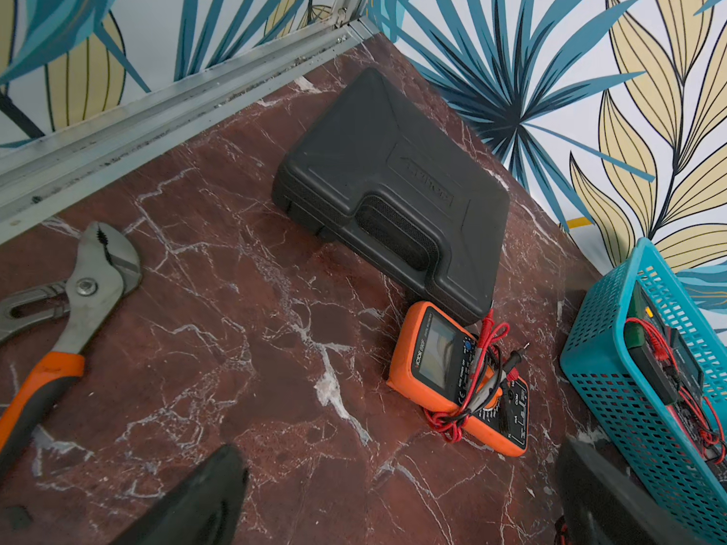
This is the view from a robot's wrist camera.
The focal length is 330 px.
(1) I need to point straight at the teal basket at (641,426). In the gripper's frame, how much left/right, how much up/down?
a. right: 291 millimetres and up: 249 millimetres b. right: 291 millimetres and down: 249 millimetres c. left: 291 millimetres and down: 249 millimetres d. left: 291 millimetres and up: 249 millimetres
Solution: b
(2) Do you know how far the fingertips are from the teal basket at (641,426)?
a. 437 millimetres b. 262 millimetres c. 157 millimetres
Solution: a
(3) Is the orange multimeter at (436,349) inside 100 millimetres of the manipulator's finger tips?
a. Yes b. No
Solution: b
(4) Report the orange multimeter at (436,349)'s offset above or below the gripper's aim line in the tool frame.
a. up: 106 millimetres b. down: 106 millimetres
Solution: b
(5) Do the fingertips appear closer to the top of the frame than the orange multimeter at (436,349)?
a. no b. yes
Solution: a
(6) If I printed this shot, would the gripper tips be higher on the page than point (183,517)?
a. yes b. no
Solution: a
